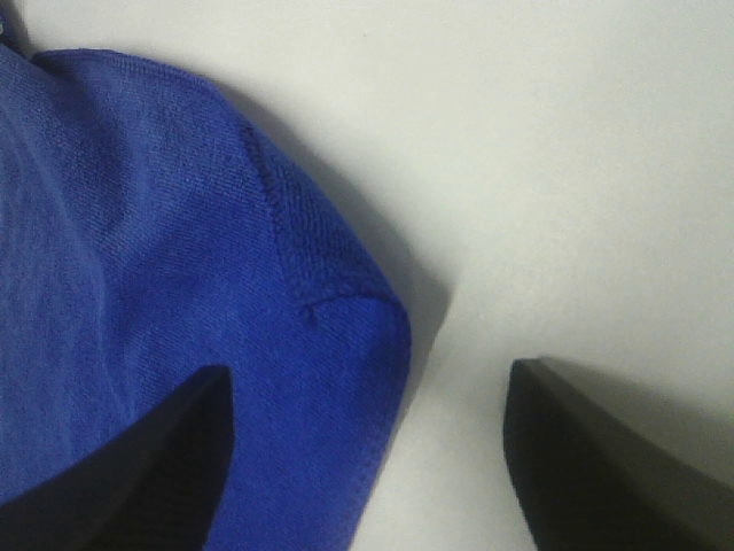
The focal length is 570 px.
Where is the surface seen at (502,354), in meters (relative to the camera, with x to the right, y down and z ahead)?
(0.032, 0.023, 0.135)

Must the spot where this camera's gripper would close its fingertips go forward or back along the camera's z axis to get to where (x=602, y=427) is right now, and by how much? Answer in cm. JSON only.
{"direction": "back", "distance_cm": 3.0}

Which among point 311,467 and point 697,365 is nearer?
point 697,365

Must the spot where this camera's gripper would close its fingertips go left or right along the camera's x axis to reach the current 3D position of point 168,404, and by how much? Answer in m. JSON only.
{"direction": "left", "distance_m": 0.033}

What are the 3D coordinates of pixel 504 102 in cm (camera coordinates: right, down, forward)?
(3.2, -3.5, 13.4)

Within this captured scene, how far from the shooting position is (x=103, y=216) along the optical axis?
205 mm

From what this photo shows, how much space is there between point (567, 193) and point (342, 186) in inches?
2.40

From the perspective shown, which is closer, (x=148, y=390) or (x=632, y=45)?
(x=632, y=45)

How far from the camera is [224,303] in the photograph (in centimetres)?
18.1

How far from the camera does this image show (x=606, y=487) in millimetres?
79

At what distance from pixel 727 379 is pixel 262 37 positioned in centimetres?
14.9

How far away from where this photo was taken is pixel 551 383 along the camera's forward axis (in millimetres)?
105

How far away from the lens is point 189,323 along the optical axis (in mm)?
189

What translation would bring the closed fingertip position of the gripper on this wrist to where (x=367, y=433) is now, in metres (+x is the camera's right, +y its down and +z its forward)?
(0.000, 0.016, 0.032)

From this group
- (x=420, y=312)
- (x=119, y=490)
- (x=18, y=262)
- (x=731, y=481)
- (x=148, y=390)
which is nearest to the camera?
(x=119, y=490)

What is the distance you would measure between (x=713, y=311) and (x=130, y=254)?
17.2 centimetres

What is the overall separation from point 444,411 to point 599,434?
2.32 inches

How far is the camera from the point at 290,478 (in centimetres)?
16.7

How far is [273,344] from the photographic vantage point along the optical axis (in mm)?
170

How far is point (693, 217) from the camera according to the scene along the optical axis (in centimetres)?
11.3

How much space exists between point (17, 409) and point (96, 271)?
98mm

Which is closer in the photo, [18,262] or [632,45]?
[632,45]

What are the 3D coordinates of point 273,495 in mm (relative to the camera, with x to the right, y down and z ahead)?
(-28, 71, 171)

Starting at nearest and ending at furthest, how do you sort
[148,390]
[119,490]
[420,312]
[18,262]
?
[119,490], [420,312], [148,390], [18,262]

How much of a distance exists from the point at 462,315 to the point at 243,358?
74mm

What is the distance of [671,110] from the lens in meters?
0.115

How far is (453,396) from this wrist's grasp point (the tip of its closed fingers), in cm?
3.0
